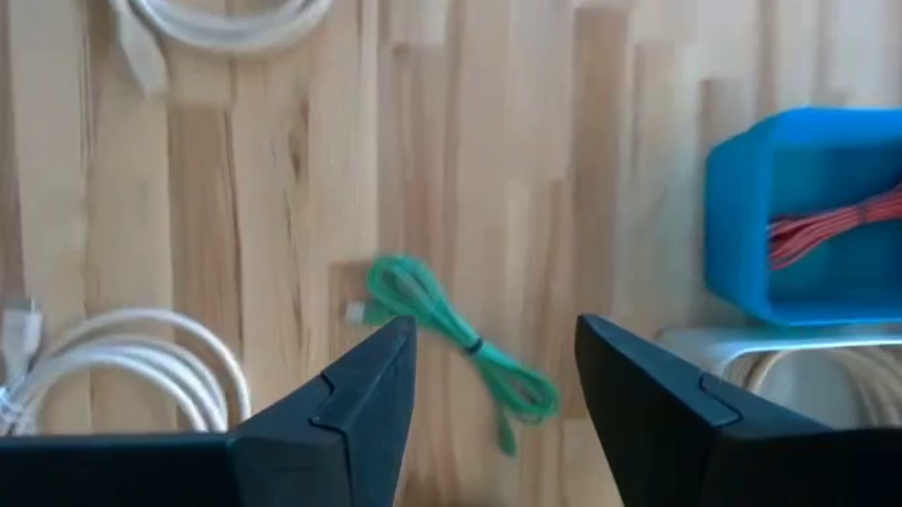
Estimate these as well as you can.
The side offset from the fingertips to the plug at (23, 317) works out to 29.1 cm left.
The plug at (23, 317) has a depth from the camera of 29.0 cm.
Compared with the jaws, the blue bin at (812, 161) is off to the right.
Counting only the direction the gripper points, the blue bin is ahead of the jaw tips by 22.6 cm.
